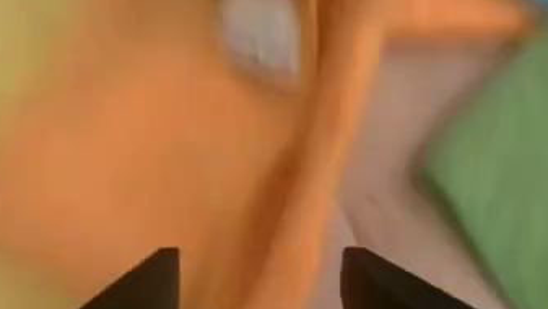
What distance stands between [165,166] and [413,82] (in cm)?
11.0

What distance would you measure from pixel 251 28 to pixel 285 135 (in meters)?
0.04

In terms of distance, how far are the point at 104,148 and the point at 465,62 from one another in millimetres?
155

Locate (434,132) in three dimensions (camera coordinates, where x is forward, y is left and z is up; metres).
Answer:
(0.221, -0.064, 0.009)

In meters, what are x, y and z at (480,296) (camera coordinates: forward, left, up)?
(0.207, -0.078, -0.054)

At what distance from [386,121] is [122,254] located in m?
0.12

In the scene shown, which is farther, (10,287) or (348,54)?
(348,54)

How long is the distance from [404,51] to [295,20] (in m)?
0.05

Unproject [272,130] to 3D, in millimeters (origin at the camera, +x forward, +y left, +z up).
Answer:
(195, 1, 8)

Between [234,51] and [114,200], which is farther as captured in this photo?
[234,51]

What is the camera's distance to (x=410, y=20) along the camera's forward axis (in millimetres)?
231

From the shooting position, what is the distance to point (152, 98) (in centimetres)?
18.3

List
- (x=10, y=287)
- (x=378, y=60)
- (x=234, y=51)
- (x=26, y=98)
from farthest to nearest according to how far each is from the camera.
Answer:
1. (x=378, y=60)
2. (x=234, y=51)
3. (x=26, y=98)
4. (x=10, y=287)

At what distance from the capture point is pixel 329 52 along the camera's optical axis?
0.682 ft

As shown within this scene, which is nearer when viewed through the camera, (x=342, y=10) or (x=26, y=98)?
(x=26, y=98)

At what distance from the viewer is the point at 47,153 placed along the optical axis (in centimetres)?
16.9

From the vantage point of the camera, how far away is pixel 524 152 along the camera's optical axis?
0.729ft

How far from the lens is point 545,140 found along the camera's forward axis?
226mm

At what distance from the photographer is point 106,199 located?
170mm

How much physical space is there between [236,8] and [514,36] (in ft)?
0.43

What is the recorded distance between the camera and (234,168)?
0.612ft

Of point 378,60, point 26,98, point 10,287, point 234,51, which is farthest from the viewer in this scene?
point 378,60

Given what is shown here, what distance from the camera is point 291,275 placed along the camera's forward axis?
0.581 feet
